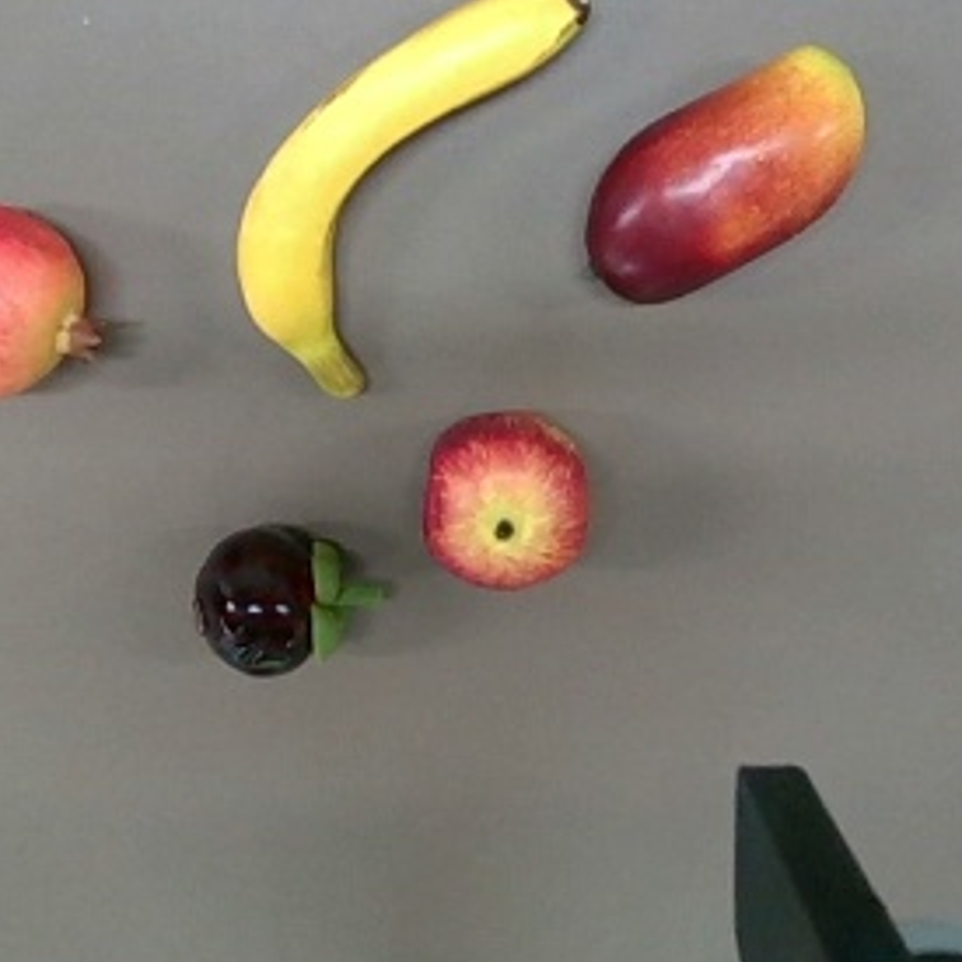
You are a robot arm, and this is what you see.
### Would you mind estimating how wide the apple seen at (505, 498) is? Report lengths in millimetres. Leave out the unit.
65

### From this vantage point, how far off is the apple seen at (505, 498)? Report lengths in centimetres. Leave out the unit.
52.7

